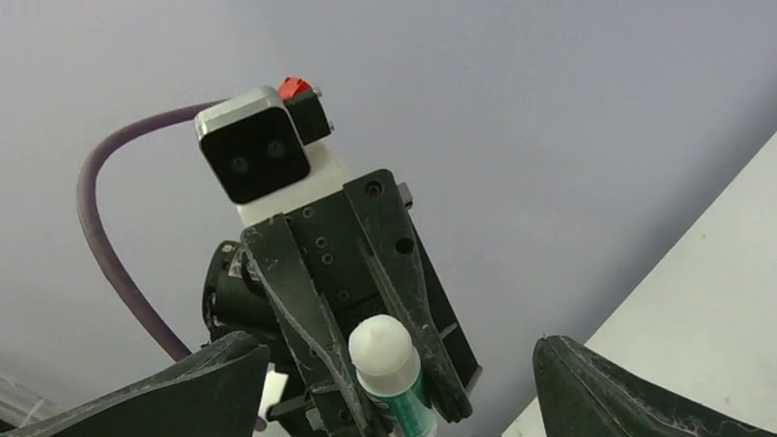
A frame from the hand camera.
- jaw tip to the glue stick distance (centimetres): 0.5
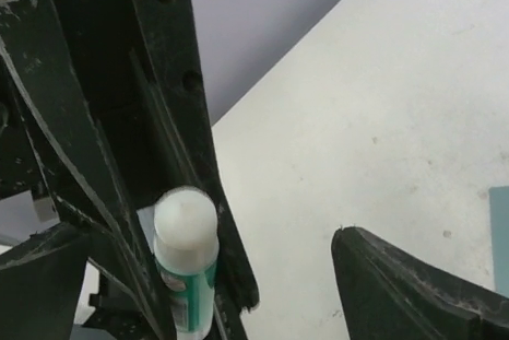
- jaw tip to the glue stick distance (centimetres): 1.9
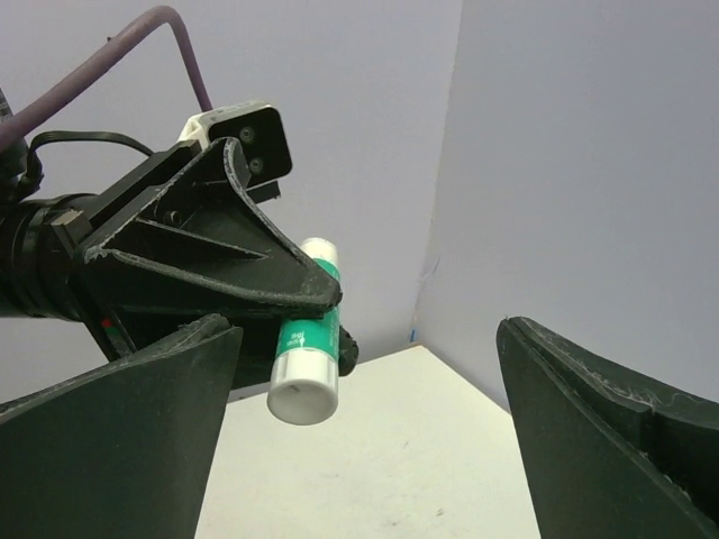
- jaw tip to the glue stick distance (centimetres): 2.9
